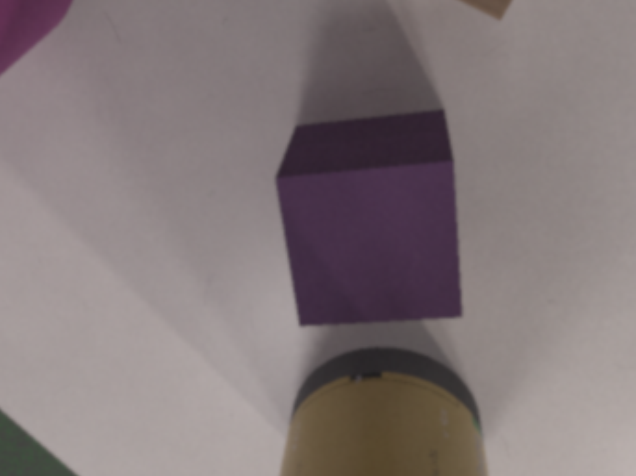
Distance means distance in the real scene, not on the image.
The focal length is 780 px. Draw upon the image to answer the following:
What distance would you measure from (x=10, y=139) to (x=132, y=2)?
6.2 centimetres

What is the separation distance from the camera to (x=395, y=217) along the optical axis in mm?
195

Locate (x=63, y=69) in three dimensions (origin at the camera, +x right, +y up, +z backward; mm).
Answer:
(-77, 51, -231)

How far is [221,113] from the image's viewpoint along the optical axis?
0.23m

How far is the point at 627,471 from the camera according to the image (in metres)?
0.28

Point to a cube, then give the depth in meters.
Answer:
(371, 219), 0.196 meters

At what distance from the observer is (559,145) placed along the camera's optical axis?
228mm

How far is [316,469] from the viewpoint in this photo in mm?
217

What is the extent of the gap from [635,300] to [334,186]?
0.372 ft

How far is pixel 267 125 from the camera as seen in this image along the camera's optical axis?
0.23 metres

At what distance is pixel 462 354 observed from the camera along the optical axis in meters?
0.26

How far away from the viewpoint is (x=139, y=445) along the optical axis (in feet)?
0.96

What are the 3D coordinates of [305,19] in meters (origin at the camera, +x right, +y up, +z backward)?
(-0.004, 0.061, -0.219)
